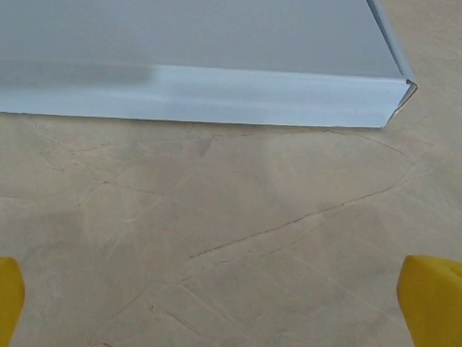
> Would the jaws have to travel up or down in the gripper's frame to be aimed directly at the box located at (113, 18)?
up
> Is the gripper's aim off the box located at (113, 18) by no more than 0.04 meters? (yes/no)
no
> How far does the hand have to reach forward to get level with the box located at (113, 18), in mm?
113
